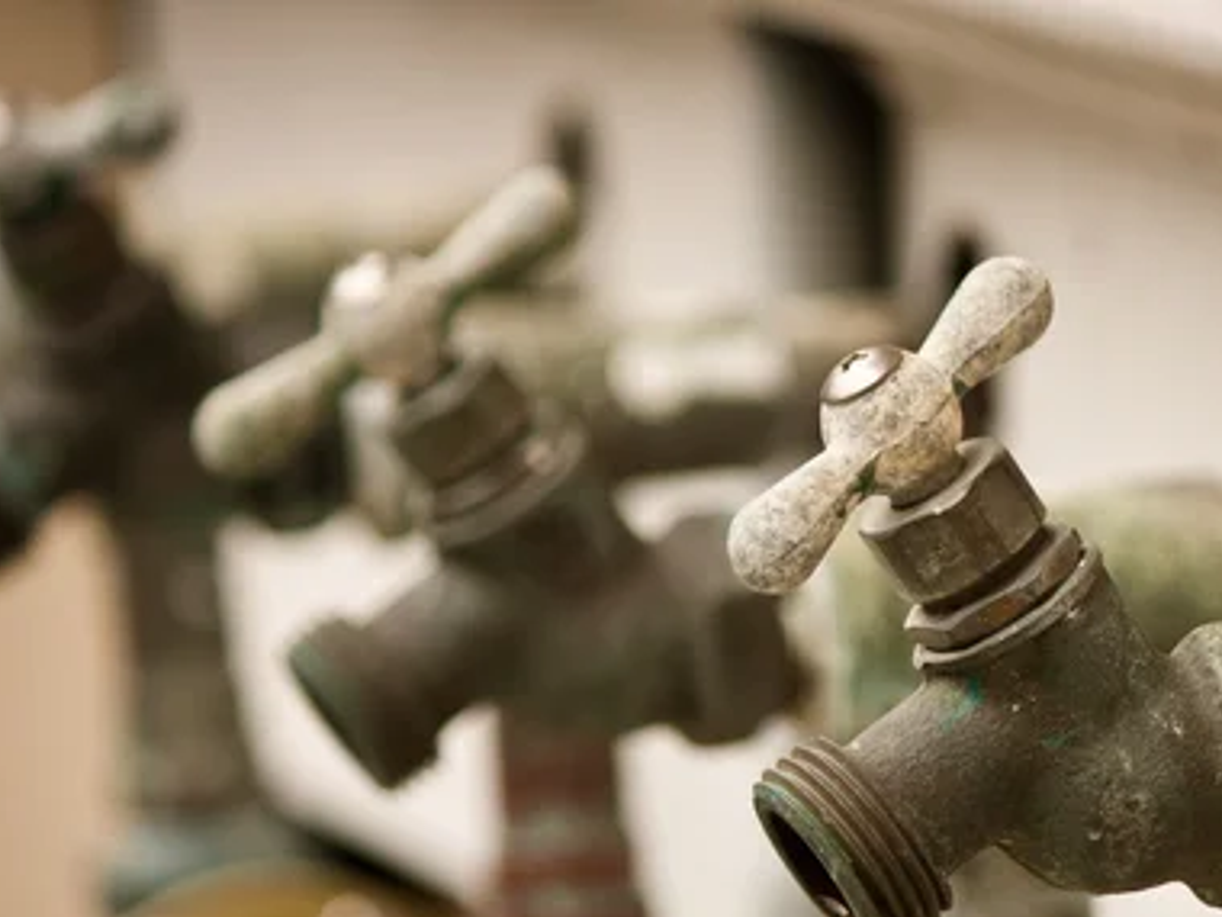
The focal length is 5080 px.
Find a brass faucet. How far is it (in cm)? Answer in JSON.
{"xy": [500, 529], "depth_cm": 70.8}
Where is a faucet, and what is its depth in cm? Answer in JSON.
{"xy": [1001, 670], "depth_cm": 59.6}
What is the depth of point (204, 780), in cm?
102.6
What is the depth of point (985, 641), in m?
0.59
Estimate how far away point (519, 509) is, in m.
0.71
